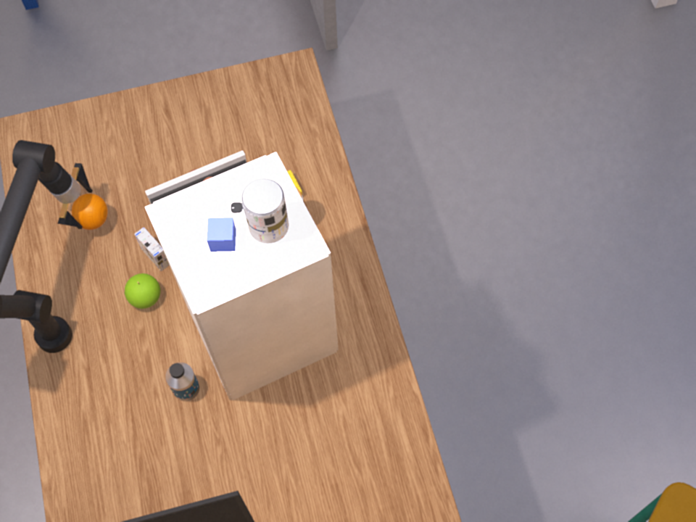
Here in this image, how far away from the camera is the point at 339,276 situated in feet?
7.290

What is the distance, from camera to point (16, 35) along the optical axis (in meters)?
3.397

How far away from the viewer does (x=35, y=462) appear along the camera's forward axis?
272.4 cm

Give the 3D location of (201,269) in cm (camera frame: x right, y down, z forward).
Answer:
(-25.9, 1.5, 170.5)

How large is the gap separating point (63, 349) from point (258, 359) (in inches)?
19.21

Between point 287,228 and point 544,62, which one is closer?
point 287,228

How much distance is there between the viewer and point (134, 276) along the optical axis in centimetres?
216.0

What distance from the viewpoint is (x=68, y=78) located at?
3.311 meters

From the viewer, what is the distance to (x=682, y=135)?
10.367 ft

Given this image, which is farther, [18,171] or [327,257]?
[18,171]

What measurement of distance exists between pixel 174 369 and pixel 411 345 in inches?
39.87

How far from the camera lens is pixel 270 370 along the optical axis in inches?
80.65

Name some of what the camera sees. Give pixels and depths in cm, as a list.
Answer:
- box [151, 249]: 217.5 cm
- cube [221, 234]: 168.4 cm

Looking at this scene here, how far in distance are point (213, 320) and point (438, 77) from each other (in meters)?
1.812

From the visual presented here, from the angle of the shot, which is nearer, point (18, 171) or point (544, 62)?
point (18, 171)

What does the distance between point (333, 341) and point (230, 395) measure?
250mm

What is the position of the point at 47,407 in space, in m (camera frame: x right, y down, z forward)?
(-0.652, 0.317, 2.098)

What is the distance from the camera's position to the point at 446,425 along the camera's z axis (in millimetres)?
2747
